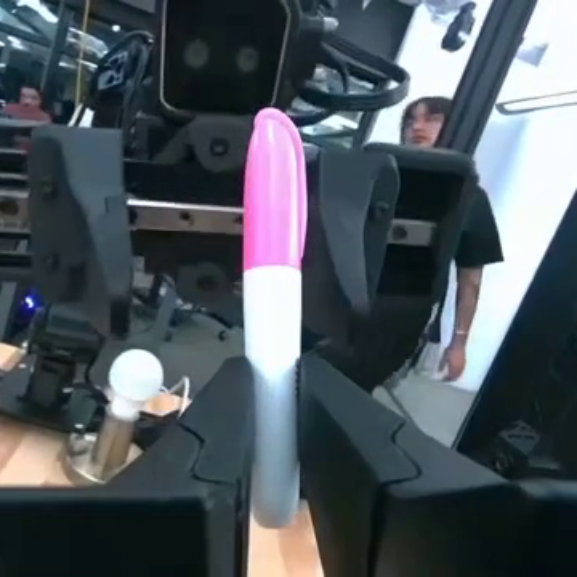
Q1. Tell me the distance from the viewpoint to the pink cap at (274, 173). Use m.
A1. The distance between the lens and the pink cap at (274, 173) is 0.110 meters.

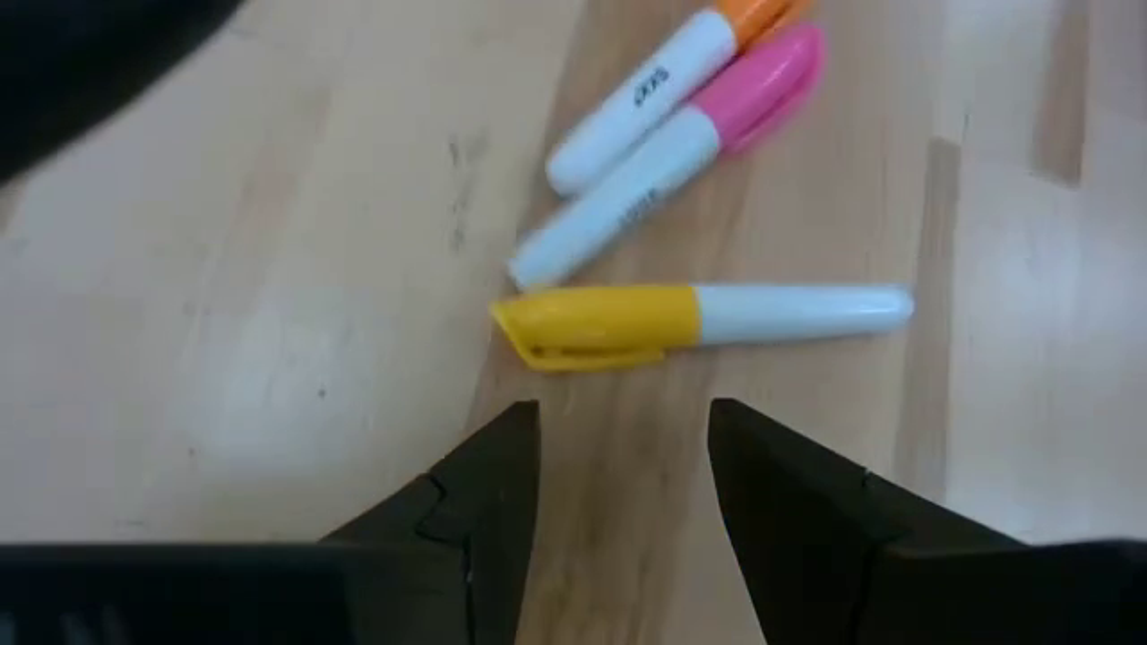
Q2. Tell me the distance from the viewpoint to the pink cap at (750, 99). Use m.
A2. The distance between the lens and the pink cap at (750, 99) is 0.121 meters.

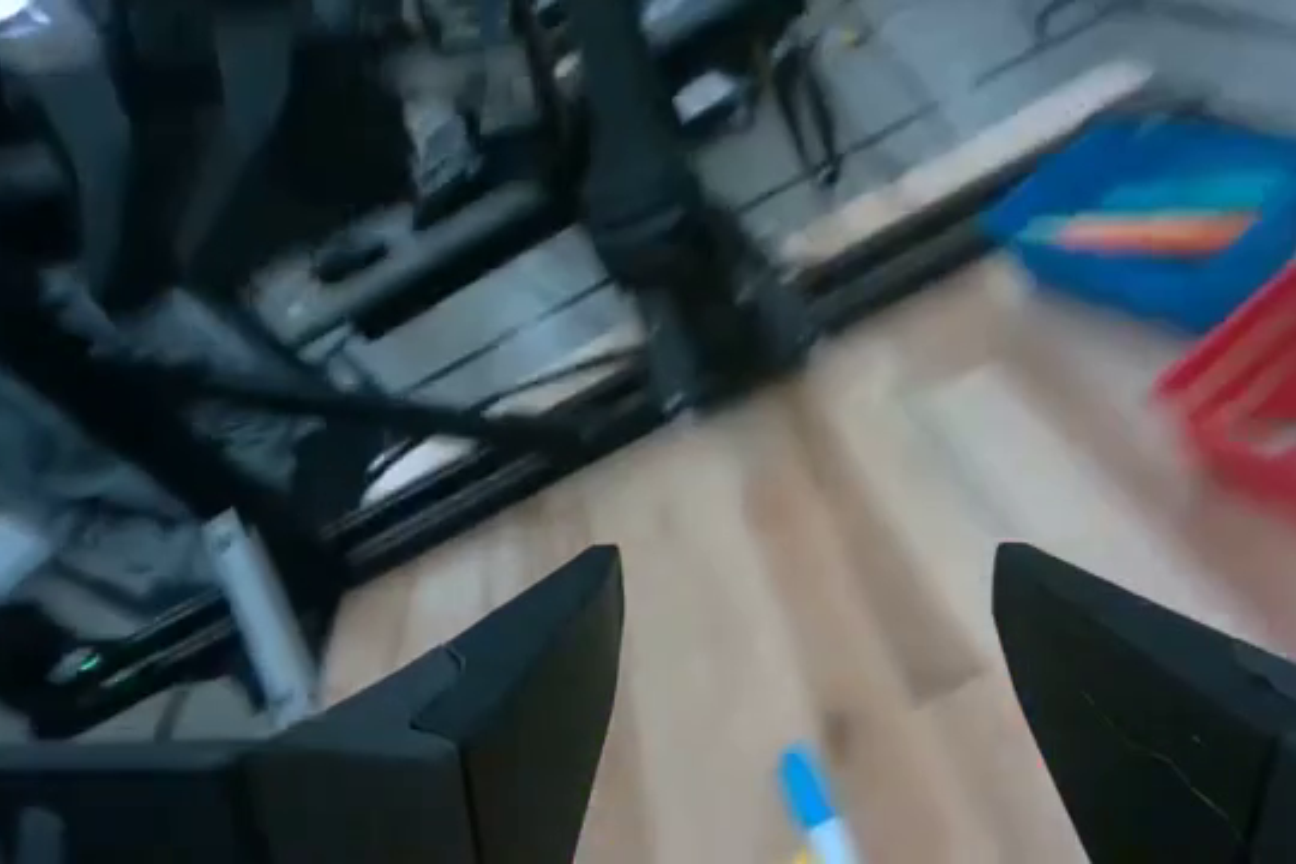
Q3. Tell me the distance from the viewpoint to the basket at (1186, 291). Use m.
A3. The distance between the lens and the basket at (1186, 291) is 0.402 meters.

